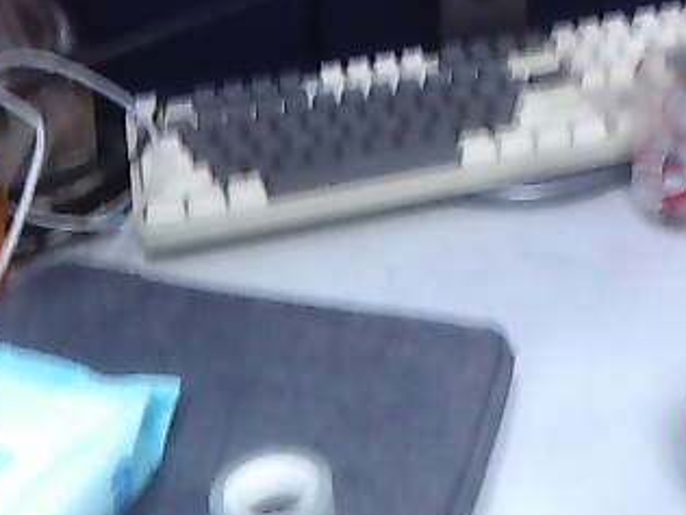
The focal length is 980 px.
Going straight from the surface at [213, 253] to the surface at [335, 513] covers 24.9 cm.
Going straight from the surface at [367, 363] to the surface at [53, 57] covers 27.1 cm.
Going straight from the surface at [400, 48] to the surface at [619, 231] covers 25.9 cm.
The surface at [172, 377] appears at a camera distance of 44.8 cm.
Of the surface at [213, 253] and the surface at [335, 513], the shallower in depth is the surface at [335, 513].
When the surface at [367, 363] and the surface at [619, 231] are compared by distance to the camera, the closer is the surface at [367, 363].
